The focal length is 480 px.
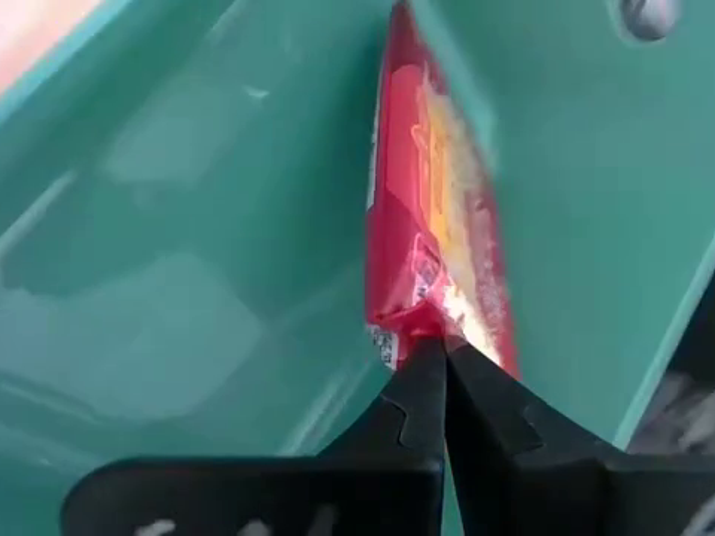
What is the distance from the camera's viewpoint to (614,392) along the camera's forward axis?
169mm

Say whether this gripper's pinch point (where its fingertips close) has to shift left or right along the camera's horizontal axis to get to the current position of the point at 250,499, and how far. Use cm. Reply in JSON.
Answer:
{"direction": "left", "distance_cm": 2.8}

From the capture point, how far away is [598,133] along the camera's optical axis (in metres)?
0.186

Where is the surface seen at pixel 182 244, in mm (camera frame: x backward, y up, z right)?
(-178, 8, -61)

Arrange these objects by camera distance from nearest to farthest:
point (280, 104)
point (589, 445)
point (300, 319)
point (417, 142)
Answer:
point (589, 445) → point (417, 142) → point (280, 104) → point (300, 319)

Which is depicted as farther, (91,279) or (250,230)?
(250,230)

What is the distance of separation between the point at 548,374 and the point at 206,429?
0.445 ft

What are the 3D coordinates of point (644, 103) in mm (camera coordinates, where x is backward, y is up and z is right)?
(-166, 60, 104)

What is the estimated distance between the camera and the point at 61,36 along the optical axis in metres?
0.154

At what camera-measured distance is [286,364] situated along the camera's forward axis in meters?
0.208

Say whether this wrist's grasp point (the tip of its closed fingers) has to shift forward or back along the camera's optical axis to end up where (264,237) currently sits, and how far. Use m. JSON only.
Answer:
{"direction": "forward", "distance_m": 0.086}

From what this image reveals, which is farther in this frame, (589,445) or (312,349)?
(312,349)

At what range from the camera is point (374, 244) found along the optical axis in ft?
0.383

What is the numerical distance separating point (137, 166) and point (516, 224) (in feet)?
0.500

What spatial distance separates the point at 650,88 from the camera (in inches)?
6.34

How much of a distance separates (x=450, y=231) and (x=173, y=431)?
129 millimetres

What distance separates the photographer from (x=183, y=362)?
0.186m

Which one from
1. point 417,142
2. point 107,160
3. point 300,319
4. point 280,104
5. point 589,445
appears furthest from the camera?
point 300,319

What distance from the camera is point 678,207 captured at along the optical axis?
0.176m

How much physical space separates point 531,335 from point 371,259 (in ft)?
0.364

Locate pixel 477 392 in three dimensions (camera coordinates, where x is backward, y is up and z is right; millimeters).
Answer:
(-75, -20, 19)

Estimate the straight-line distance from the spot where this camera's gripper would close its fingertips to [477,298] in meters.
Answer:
0.039

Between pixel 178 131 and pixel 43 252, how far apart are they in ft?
0.183

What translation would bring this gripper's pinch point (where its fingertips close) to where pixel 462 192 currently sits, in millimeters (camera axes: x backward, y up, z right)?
(-50, 44, 14)

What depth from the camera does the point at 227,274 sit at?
0.618 ft

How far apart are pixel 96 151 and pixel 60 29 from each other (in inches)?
1.44
